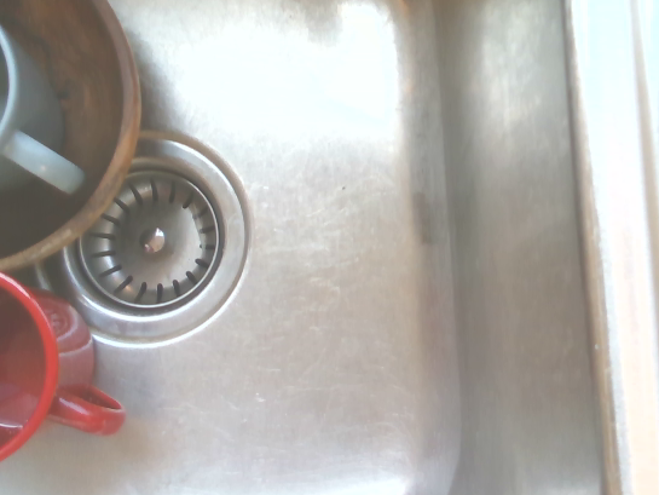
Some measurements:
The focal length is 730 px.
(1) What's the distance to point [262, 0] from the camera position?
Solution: It's about 41 cm away.
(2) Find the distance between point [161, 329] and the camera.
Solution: Depth: 40 cm.
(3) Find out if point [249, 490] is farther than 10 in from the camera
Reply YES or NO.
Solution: YES.
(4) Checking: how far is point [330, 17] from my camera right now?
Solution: Close to 41 cm.
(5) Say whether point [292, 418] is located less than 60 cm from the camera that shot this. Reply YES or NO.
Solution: YES.
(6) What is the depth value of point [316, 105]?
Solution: It's roughly 41 cm from the lens.
